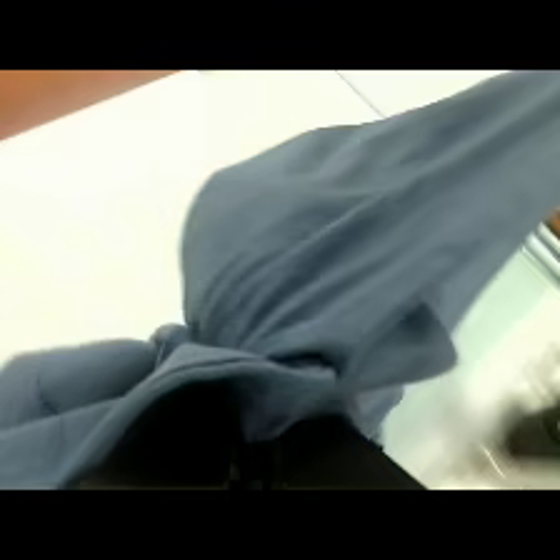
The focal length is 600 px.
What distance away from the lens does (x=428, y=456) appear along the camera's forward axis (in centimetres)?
73.1

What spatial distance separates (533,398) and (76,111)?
0.73 metres

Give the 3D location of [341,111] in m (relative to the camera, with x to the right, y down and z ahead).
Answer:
(0.130, -0.289, 0.972)

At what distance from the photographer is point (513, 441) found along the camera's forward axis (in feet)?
2.55

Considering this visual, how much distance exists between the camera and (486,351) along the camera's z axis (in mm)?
834

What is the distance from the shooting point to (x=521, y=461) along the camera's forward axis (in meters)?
0.77

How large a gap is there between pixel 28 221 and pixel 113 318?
16.1 cm

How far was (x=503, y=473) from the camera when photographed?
0.75m

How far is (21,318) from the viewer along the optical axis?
663 mm

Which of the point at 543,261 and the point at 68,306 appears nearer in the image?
the point at 68,306

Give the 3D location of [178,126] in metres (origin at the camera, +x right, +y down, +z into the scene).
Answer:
(-0.117, -0.233, 0.856)

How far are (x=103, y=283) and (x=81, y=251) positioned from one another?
0.162ft

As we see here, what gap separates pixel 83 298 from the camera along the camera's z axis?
69.7 centimetres

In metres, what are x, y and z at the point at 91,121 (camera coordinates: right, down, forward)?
(-0.230, -0.229, 0.815)

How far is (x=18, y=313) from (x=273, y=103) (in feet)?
1.66

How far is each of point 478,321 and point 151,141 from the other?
0.53 m

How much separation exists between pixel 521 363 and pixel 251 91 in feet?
1.86

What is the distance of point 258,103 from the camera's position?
923mm

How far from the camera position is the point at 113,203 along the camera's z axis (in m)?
0.77

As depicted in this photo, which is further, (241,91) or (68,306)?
(241,91)
